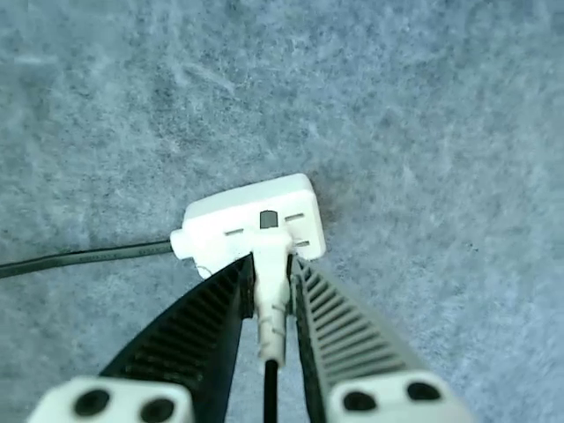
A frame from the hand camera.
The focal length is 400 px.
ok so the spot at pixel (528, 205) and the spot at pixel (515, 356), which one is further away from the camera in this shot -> The spot at pixel (515, 356).
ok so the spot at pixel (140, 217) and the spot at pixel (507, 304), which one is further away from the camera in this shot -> The spot at pixel (507, 304).
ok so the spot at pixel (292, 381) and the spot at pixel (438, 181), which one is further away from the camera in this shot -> The spot at pixel (292, 381).
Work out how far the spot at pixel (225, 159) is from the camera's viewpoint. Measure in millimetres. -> 150 mm.
